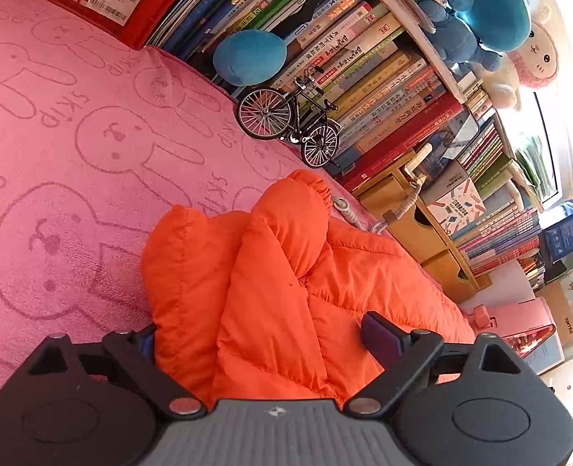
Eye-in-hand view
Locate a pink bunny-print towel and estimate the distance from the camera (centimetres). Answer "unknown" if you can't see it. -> (71, 161), 14.5 cm
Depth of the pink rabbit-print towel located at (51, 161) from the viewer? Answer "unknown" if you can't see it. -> Roughly 13.4 cm
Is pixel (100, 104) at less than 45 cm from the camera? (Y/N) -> Y
